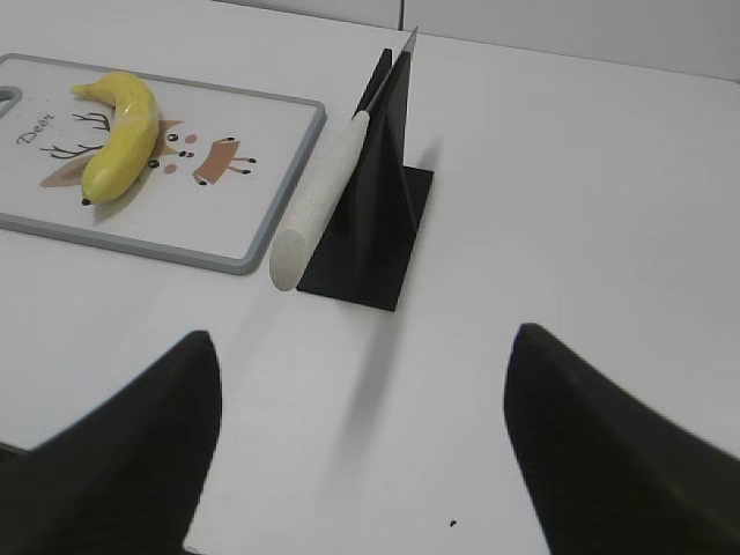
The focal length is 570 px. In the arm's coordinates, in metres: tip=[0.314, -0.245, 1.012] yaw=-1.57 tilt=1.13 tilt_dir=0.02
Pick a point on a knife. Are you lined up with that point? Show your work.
Knife: at (318, 208)
Where the gripper would land if lowered straight down: below the image
Gap right in the image ≈ -0.026 m
Gap up in the image ≈ 0.144 m
Image right, in the arm's axes = (cos(yaw), sin(yaw)) = (cos(-1.57), sin(-1.57)) = (0.001, -1.000)
Image up, in the arm's axes = (-sin(yaw), cos(yaw)) = (1.000, 0.001)
Move = gap right * image right + gap up * image up = -0.026 * (0.001, -1.000) + 0.144 * (1.000, 0.001) = (0.144, 0.026) m
New position = tip + move = (0.314, -0.245) + (0.144, 0.026) = (0.458, -0.219) m
Length of the move = sqrt(0.144^2 + 0.026^2) = 0.146 m
Lined up (within 0.02 m)? 0.146 >= 0.02, so no
